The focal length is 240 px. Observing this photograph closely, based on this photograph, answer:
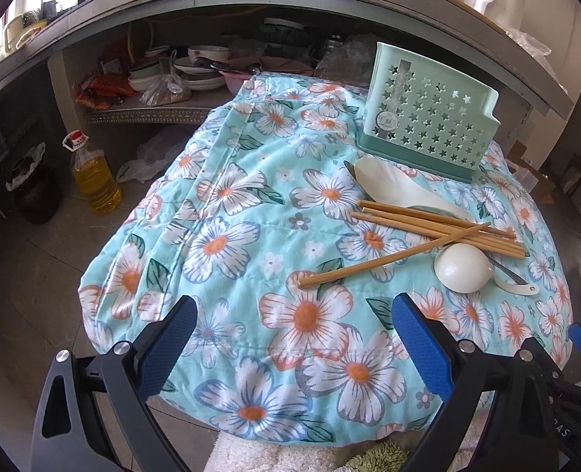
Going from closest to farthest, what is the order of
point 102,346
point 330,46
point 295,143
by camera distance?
point 102,346, point 295,143, point 330,46

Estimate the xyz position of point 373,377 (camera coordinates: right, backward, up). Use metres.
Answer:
(0.055, -0.137, -0.096)

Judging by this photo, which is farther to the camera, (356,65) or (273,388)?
(356,65)

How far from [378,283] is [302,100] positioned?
30.8 cm

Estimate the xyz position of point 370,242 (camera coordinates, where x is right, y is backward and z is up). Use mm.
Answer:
(70, -205, -6)

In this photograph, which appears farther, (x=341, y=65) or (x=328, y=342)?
(x=341, y=65)

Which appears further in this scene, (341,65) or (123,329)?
(341,65)

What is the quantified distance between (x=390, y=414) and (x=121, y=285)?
21.5 centimetres

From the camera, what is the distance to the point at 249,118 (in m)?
0.27

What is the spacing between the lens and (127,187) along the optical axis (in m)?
0.84

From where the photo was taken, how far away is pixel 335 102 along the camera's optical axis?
12.99 inches

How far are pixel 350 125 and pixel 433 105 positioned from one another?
129 millimetres

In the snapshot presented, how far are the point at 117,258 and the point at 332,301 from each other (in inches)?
6.87

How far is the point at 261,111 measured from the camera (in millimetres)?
277

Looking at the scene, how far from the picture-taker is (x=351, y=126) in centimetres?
31.6

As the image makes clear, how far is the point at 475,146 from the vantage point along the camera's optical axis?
23.2 cm

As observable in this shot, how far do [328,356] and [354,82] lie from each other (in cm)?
64.5

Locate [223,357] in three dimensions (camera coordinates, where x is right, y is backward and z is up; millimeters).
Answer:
(-43, -138, -78)

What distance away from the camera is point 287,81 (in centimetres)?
37.8

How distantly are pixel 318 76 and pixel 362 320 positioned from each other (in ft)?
2.00

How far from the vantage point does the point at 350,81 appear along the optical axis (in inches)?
21.25

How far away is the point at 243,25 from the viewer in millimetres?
627

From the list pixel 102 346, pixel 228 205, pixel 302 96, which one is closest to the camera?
pixel 102 346
